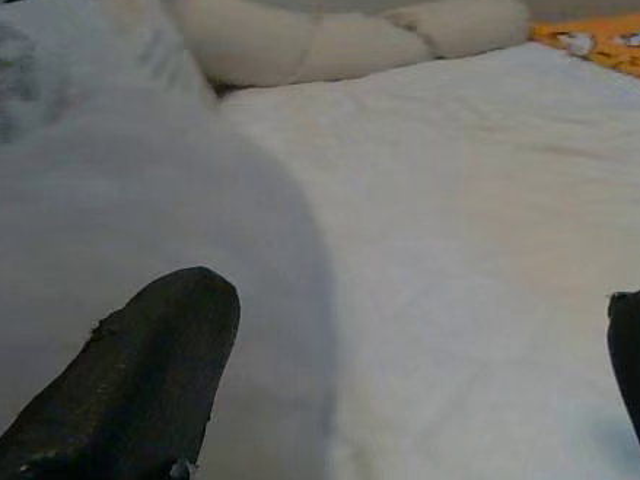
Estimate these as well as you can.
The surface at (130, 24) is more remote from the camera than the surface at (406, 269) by 14.6 cm.
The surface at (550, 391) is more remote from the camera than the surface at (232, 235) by 6.5 cm.
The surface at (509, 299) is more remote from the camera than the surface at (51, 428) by 44.1 cm.
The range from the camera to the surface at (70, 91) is 51.2 cm.
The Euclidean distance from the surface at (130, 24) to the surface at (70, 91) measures 24.1 cm.
